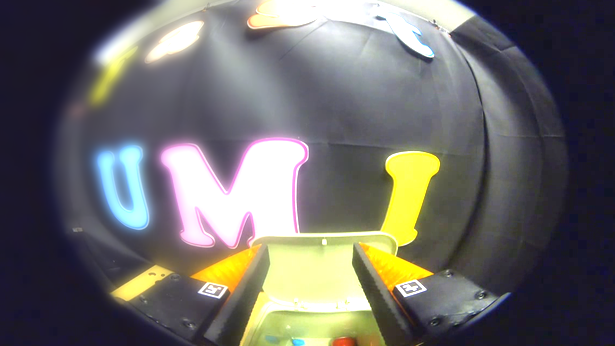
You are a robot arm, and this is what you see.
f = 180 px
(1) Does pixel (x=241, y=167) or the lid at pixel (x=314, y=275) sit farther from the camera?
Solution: Pixel (x=241, y=167)
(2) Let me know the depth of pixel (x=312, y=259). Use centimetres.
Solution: 18.5 cm
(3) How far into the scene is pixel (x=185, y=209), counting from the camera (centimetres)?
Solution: 33.2 cm
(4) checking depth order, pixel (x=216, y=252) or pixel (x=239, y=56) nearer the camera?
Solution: Pixel (x=239, y=56)
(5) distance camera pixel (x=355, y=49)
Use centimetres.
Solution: 29.1 cm
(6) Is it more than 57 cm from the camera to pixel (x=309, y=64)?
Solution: No
